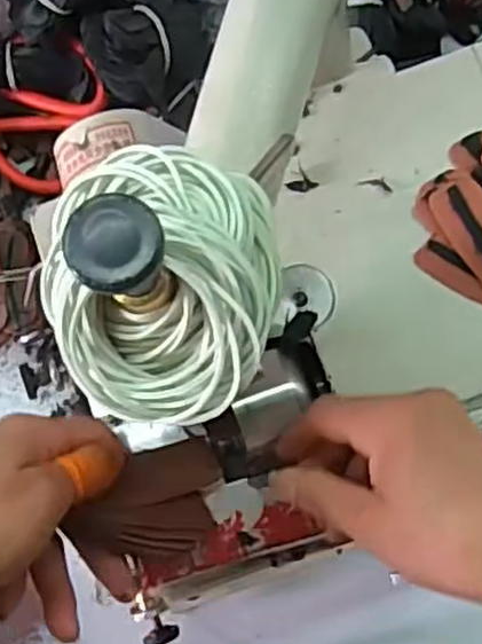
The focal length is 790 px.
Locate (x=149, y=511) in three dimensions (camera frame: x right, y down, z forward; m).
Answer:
(-0.044, 0.091, 0.375)

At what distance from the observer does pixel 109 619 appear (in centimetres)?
51.9

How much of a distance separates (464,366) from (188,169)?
0.218 meters

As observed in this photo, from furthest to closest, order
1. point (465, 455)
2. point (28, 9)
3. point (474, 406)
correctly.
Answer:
point (28, 9), point (474, 406), point (465, 455)

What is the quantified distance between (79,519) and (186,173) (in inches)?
7.71

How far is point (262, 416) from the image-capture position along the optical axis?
397mm

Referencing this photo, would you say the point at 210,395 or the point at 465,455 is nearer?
the point at 210,395

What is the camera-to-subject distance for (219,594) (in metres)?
0.516

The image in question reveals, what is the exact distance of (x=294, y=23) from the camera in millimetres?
314

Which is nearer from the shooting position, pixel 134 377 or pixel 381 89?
pixel 134 377

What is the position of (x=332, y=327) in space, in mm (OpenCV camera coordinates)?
(47, 3, 404)

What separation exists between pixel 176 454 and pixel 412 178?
185 mm

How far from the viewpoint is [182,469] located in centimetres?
38.3

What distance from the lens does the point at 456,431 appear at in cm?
32.2

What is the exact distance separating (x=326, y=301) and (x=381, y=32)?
8.56 inches

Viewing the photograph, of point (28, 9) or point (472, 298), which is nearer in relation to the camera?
point (472, 298)

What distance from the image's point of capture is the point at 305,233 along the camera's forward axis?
414 millimetres

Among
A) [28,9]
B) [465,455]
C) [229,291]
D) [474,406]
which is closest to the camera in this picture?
[229,291]

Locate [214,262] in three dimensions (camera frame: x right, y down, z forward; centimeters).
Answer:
(-0.7, -1.5, 20.5)

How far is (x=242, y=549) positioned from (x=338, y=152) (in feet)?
0.689

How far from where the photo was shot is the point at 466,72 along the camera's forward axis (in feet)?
1.388

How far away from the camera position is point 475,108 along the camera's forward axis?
418mm

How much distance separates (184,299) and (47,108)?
0.391m
